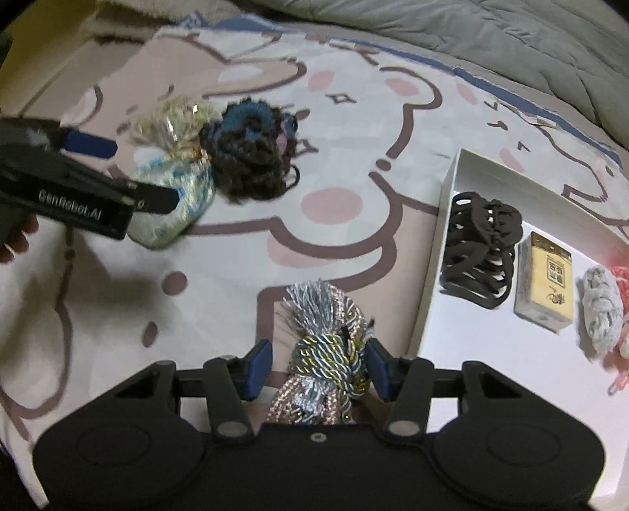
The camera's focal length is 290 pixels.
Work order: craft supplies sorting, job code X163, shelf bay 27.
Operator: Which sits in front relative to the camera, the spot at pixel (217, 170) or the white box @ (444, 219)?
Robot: The white box @ (444, 219).
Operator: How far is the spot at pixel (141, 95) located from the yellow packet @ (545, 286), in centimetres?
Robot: 54.2cm.
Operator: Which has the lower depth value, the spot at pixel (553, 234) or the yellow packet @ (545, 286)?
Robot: The yellow packet @ (545, 286).
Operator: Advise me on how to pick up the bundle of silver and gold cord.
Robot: Grip it gently around its wrapped middle.
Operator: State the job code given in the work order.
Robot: The job code is X163.
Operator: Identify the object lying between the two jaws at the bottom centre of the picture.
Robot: It is a tied bundle of shiny silver, gold and multicoloured cord.
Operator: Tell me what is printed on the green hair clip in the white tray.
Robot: The hair clip is black, with no visible print.
